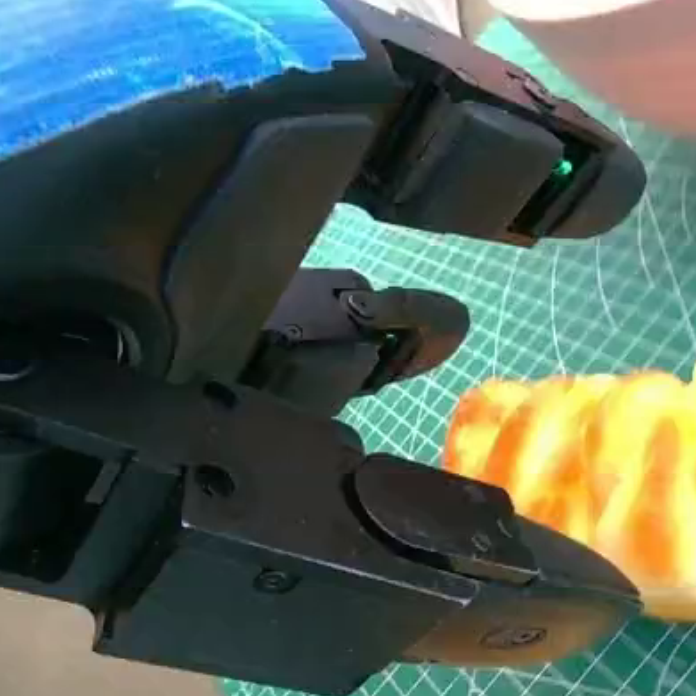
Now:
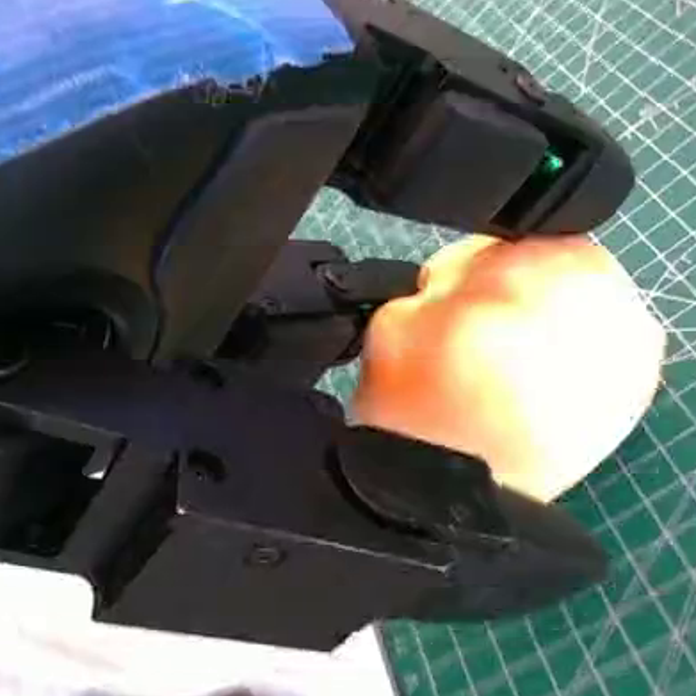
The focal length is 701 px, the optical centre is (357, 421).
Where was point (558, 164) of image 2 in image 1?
moved
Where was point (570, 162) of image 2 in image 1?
moved
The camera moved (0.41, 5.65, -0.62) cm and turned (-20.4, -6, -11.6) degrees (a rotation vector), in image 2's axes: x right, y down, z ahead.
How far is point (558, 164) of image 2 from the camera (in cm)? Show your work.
Match in image 1: it moved, so can't triangulate
Estimated depth: about 10.5 cm
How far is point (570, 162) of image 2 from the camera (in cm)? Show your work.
Match in image 1: it moved, so can't triangulate
Estimated depth: about 10.5 cm
